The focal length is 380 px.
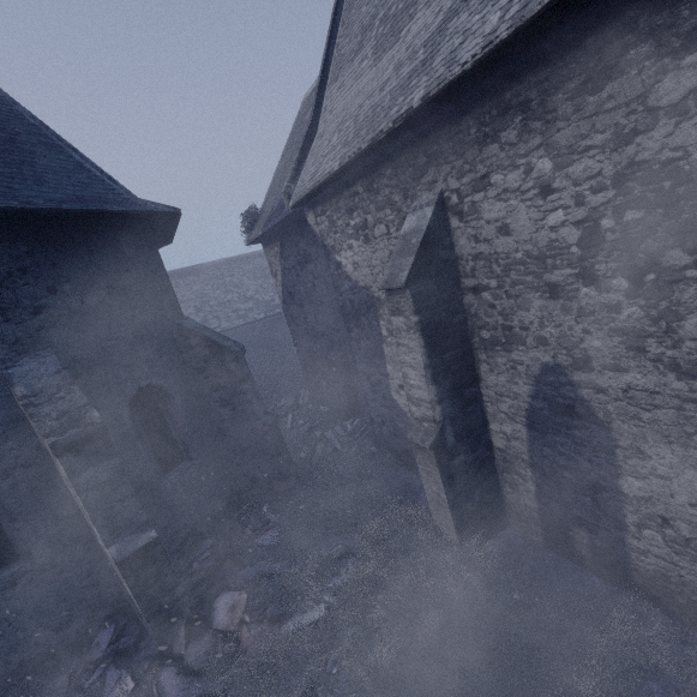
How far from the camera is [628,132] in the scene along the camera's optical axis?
346cm

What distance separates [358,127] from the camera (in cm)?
667

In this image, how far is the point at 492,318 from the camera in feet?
18.2

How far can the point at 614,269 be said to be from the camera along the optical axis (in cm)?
391

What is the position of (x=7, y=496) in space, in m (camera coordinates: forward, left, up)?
(5.89, 5.12, -2.23)

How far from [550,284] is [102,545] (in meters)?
7.28

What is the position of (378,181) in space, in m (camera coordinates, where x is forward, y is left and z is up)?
(6.78, -0.54, 2.89)

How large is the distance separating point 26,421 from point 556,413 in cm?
761

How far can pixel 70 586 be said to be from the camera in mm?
6301

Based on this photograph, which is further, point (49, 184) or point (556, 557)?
point (49, 184)

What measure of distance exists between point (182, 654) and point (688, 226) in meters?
8.17

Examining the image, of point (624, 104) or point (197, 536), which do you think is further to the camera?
point (197, 536)

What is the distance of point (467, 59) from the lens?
4104 millimetres

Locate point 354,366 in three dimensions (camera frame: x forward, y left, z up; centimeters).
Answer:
(1018, -18, -49)

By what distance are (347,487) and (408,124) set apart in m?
7.78

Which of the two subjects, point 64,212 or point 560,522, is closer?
point 560,522

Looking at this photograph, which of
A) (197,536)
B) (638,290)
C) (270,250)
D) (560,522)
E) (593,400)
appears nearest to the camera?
(638,290)

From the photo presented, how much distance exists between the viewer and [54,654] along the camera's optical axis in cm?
625

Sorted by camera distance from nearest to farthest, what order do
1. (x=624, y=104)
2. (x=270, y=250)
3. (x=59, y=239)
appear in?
(x=624, y=104) < (x=59, y=239) < (x=270, y=250)

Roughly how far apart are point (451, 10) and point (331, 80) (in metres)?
5.02

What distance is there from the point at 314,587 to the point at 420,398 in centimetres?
368

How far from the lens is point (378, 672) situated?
4829mm

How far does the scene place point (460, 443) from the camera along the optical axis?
20.2 ft
